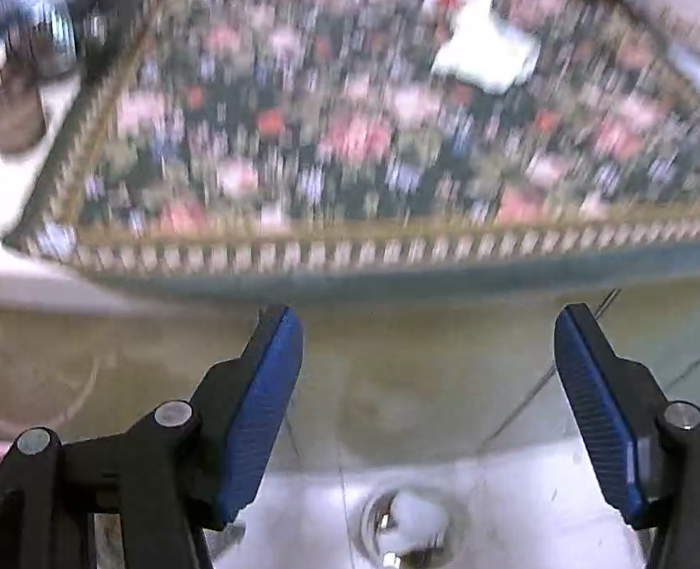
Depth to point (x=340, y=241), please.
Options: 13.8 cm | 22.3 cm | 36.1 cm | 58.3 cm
36.1 cm
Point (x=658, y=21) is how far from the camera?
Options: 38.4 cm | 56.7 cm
56.7 cm
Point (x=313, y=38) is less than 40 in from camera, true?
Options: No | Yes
Yes
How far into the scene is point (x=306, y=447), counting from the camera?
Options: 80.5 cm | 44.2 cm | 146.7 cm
80.5 cm
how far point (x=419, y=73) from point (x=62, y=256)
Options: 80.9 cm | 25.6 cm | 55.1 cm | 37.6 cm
37.6 cm
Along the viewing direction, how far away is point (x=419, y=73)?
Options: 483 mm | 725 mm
483 mm
